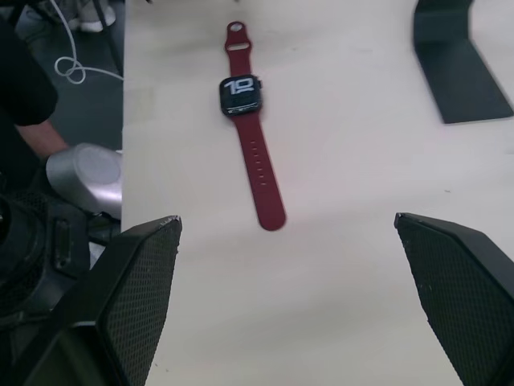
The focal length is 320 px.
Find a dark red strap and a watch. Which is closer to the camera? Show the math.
Dark red strap: pixel (267, 199), depth ≈ 22.4 cm
Watch: pixel (239, 90), depth ≈ 26.2 cm
Comparison: 22.4 < 26.2
Closer: dark red strap
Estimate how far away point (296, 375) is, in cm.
17.0
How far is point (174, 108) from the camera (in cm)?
27.2
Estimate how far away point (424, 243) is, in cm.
8.6
